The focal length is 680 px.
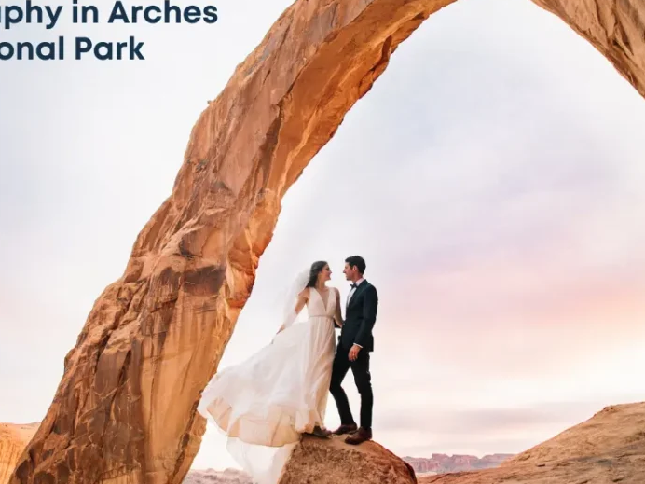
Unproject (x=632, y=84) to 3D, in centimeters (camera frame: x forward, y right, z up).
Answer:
(1079, 482, 246)

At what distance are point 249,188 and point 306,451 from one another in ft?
32.9

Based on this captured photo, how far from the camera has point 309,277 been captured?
20.0 ft

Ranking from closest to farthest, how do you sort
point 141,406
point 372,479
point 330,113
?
point 372,479, point 141,406, point 330,113

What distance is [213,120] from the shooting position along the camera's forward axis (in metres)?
16.8

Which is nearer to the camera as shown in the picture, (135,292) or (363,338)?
(363,338)

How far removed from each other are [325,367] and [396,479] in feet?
3.47

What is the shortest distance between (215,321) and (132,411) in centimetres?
248

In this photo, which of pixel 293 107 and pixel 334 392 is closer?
pixel 334 392

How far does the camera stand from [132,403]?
1369cm

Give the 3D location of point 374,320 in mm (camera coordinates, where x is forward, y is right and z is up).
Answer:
(5820, 438, -672)

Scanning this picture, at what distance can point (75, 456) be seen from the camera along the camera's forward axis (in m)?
13.5

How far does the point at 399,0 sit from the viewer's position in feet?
44.9

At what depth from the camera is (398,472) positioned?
5411mm

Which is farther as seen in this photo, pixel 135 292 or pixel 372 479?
pixel 135 292

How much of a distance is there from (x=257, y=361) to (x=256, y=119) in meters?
10.1

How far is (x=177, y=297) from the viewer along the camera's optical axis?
14249 millimetres

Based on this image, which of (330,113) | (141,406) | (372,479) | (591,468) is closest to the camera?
(372,479)

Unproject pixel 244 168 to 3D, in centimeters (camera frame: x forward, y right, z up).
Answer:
(1512, -176, 165)

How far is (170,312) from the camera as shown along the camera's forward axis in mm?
14186

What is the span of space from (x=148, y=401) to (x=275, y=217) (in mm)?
4858

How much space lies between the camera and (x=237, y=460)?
604 cm

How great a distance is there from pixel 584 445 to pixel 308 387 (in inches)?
437
